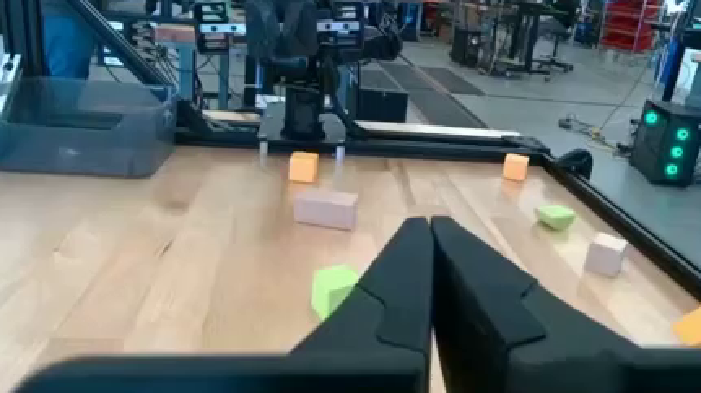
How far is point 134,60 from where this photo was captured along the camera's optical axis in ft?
2.31

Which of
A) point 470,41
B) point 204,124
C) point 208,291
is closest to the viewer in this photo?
point 208,291

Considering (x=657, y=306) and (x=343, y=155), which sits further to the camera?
(x=343, y=155)

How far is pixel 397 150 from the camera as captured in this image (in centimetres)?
78.2

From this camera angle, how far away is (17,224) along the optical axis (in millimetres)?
505

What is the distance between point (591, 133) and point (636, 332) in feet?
11.18

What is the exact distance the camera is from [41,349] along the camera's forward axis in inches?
14.21

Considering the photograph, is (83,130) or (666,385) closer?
(666,385)

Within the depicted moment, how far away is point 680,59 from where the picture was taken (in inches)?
127.42

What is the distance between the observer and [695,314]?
1.366ft

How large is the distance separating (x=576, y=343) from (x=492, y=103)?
12.926 feet

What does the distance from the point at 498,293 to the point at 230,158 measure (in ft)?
2.19

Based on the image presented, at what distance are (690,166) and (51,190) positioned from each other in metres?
3.36

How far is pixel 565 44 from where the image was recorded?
4735 millimetres

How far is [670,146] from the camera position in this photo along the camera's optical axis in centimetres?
296.0

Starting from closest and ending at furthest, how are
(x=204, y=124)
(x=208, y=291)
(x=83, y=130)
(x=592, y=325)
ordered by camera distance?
(x=592, y=325) < (x=208, y=291) < (x=83, y=130) < (x=204, y=124)

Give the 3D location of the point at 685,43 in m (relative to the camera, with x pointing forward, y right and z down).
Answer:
(3.222, 2.183, -0.997)

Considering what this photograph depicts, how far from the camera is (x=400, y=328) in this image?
6.4 centimetres

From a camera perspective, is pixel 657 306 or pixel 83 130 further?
pixel 83 130

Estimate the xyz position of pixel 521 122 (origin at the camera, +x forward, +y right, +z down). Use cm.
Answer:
(335.3, 111.6, -48.2)

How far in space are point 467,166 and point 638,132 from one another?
3.01m

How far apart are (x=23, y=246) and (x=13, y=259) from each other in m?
0.02

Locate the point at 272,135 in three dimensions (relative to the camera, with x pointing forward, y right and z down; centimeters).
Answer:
(75.0, -10.9, -8.7)
